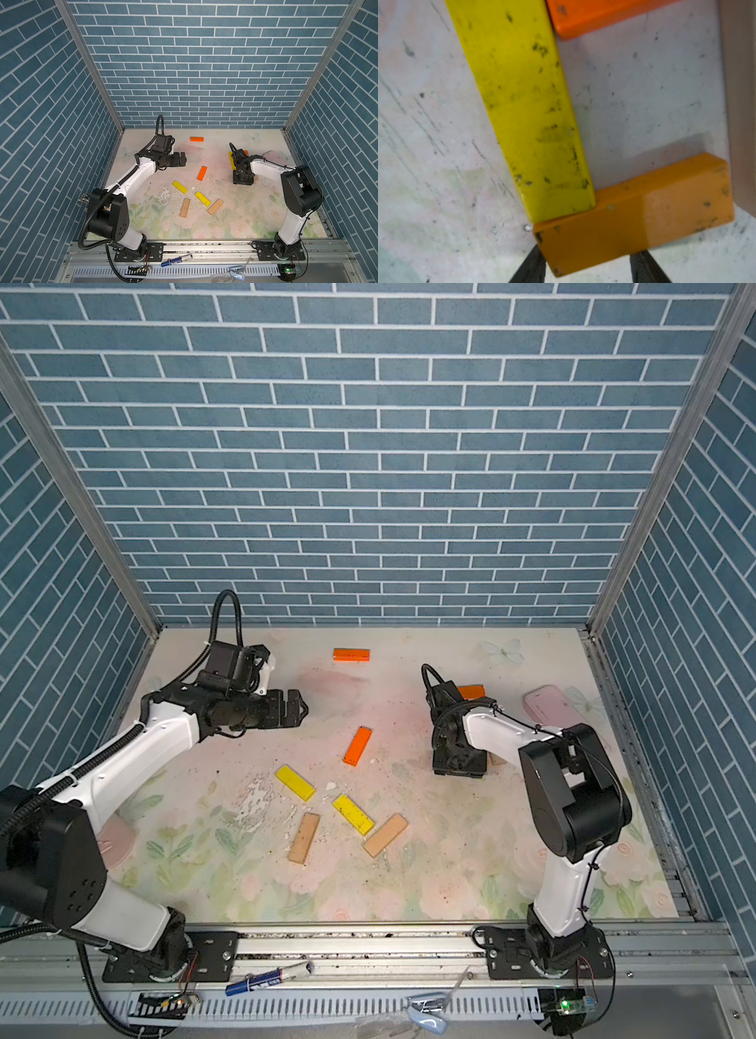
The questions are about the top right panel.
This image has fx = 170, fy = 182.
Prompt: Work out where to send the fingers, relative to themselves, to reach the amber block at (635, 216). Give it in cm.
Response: right: 2.1, up: 3.1, back: 0.8

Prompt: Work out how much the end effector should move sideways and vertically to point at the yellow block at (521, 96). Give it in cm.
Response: left: 2.2, up: 7.6

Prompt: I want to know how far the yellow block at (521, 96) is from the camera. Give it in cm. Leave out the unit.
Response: 6.0

